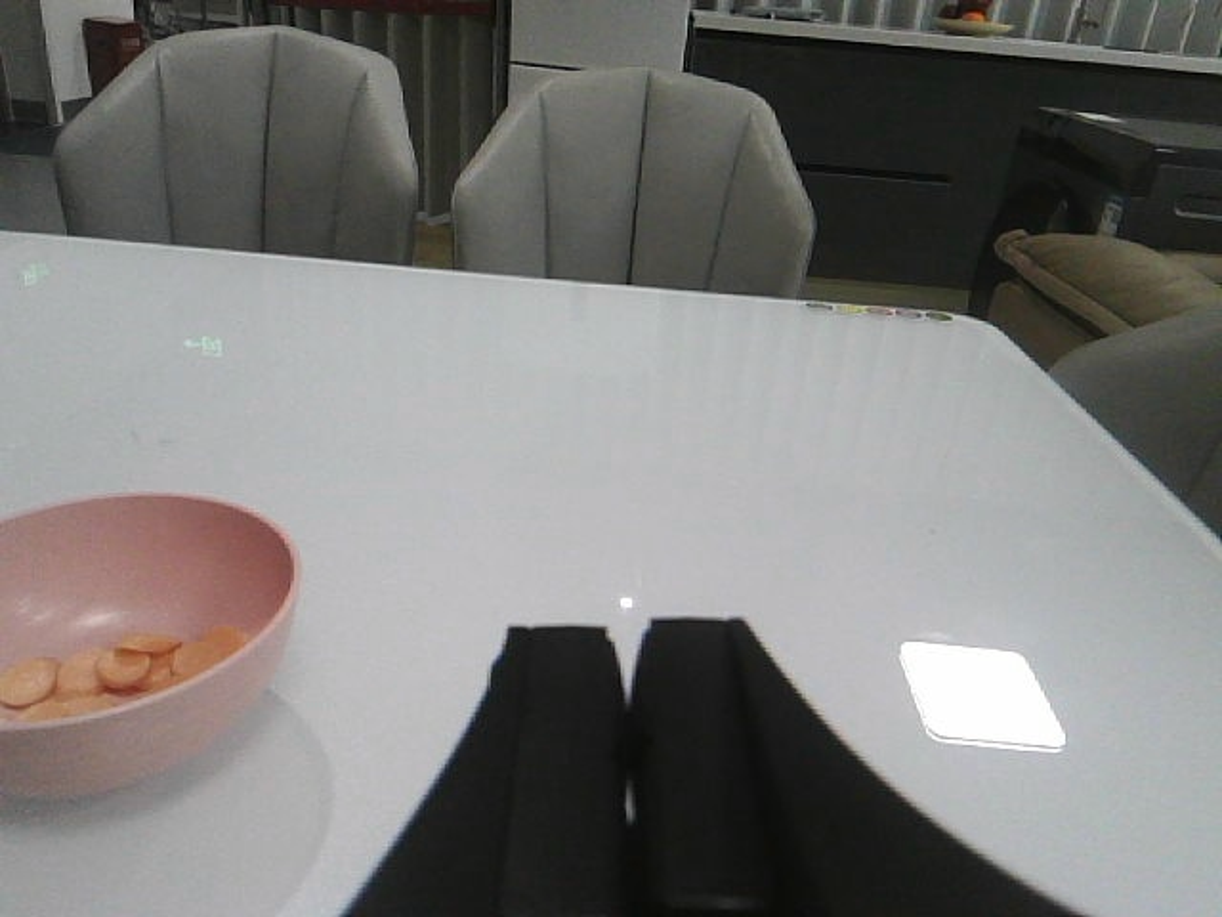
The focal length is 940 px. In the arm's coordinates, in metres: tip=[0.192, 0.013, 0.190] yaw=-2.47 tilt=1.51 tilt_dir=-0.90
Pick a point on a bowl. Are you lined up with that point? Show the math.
Bowl: at (100, 572)
Where the gripper would land if lowered vertically: (629, 694)
Gap right in the image ~ -0.201 m
Gap up in the image ~ 0.226 m
Image right, in the arm's axes = (cos(yaw), sin(yaw)) = (cos(-2.47), sin(-2.47)) = (-0.783, -0.622)
Image up, in the arm's axes = (-sin(yaw), cos(yaw)) = (0.622, -0.783)
Move = gap right * image right + gap up * image up = -0.201 * (-0.783, -0.622) + 0.226 * (0.622, -0.783) = (0.298, -0.052) m
New position = tip + move = (0.192, 0.013) + (0.298, -0.052) = (0.490, -0.039) m
Length of the move = sqrt(0.298**2 + (-0.052)**2) = 0.303 m
Lined up (within 0.02 m)? 0.303 >= 0.02, so no
